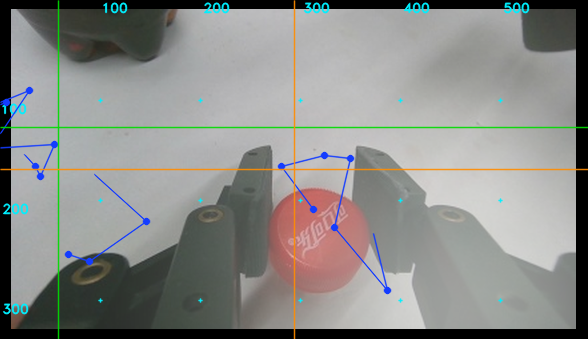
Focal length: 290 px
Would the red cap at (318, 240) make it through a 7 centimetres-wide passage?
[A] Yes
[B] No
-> [A] Yes
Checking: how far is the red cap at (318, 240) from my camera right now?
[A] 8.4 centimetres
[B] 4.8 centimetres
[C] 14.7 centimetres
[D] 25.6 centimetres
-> [A] 8.4 centimetres
